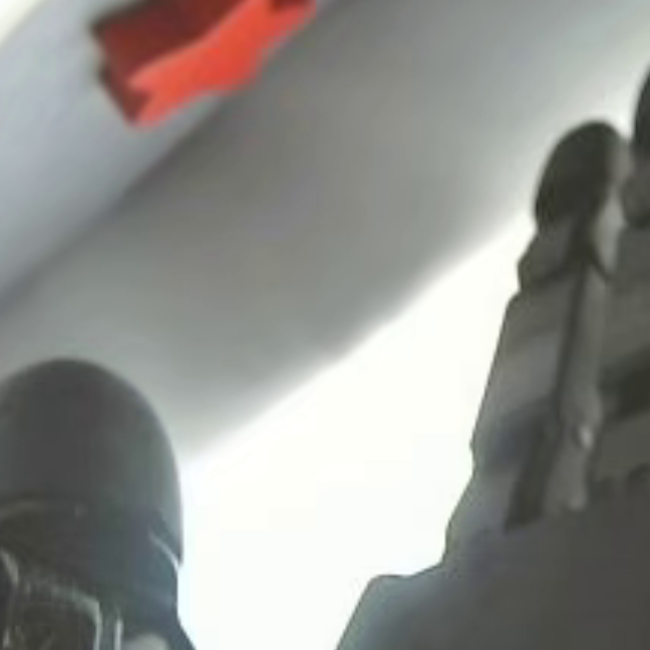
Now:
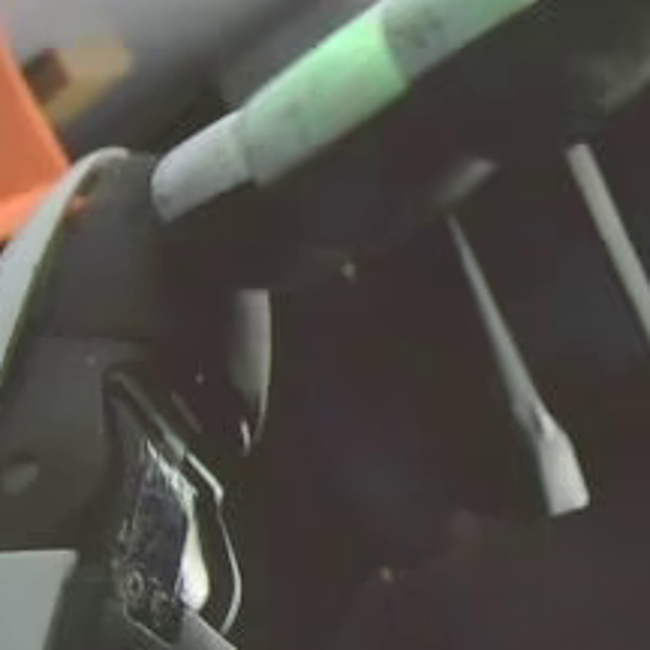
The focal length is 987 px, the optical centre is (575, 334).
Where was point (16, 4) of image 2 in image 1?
out of view
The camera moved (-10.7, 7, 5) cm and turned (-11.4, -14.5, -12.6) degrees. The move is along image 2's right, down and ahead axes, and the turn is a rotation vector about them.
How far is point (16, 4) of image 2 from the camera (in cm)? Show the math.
Same point in image 1: out of view, so can't triangulate
Depth by eye: about 34.0 cm
